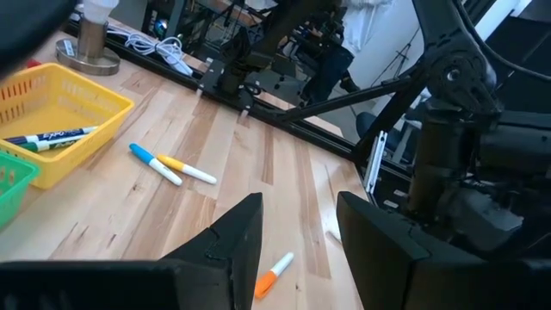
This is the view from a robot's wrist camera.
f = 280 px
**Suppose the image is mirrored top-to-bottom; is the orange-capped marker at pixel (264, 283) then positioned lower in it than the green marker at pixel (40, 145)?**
no

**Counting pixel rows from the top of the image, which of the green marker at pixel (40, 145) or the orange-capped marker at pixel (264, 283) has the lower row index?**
the green marker

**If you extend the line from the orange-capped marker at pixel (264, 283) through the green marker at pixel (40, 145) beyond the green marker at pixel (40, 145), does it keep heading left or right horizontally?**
left

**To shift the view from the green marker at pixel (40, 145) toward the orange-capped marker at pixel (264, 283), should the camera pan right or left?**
right

